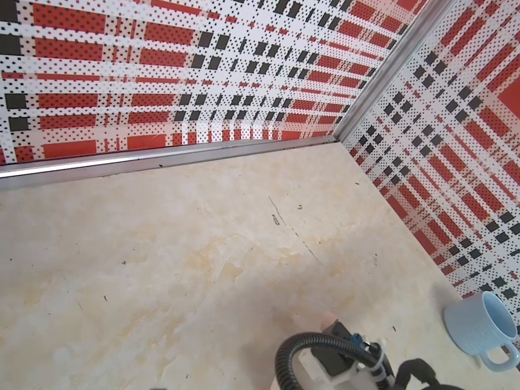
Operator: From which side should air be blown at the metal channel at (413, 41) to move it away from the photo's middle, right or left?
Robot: Left
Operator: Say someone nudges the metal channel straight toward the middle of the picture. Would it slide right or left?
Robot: Left
